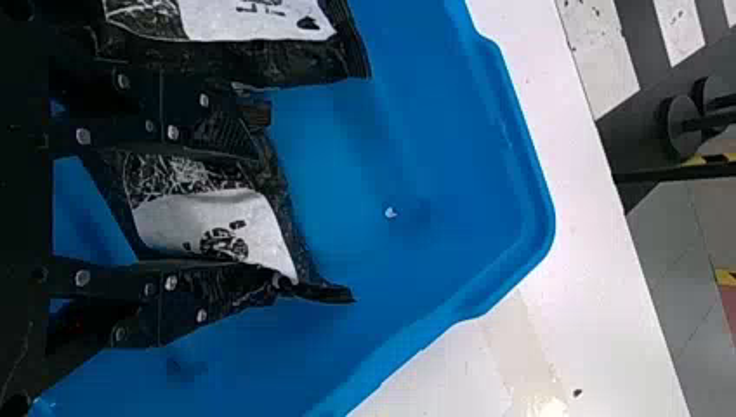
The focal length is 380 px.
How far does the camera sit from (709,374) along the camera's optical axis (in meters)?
1.813

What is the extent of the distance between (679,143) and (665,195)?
0.271m

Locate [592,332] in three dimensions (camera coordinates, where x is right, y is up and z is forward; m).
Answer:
(0.191, -0.107, 0.317)

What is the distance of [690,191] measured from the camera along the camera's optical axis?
5.806ft

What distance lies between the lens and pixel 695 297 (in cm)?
176.8

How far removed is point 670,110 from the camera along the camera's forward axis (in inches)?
67.79

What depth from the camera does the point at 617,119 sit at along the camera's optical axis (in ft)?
5.099

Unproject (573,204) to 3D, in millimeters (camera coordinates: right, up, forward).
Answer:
(169, 2, 309)

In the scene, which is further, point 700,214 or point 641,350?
point 700,214

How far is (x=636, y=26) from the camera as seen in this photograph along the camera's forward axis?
162.4cm

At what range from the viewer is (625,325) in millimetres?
337

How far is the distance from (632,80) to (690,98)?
0.475 m

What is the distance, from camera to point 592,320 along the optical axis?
31.7 centimetres

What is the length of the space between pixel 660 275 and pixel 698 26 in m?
1.254

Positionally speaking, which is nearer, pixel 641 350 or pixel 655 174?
pixel 641 350

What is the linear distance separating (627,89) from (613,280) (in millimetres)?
1641

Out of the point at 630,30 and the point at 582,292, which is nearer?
the point at 582,292

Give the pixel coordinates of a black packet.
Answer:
(207, 223)
